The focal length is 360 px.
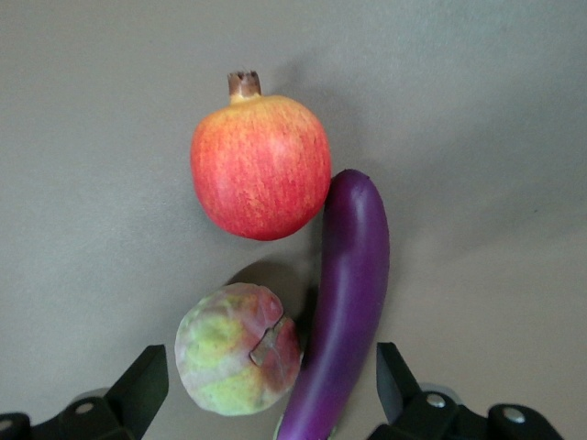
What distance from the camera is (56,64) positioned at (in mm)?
219

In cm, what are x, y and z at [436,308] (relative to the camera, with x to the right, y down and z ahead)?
(9.5, 5.9, 23.9)

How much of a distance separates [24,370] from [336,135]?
302 mm

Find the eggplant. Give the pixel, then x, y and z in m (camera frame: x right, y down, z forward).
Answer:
(350, 293), at (0.031, 0.040, 0.198)

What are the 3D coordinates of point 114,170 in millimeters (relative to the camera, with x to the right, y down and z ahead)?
(-120, -33, 234)

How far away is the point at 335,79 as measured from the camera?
208 mm

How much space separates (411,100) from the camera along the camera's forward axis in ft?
0.679

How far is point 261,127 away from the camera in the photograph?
151mm

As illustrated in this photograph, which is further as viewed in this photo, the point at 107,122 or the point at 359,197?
the point at 107,122

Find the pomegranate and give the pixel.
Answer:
(261, 165)

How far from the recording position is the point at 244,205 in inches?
6.23

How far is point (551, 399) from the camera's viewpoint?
0.815 feet

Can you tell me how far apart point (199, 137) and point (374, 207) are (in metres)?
0.096

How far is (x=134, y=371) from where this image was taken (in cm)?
12.5

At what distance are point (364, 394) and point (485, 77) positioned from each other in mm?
227

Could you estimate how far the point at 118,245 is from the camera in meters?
0.246

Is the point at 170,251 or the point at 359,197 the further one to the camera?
the point at 170,251

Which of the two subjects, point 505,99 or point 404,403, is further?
point 505,99

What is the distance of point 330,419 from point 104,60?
0.883 feet
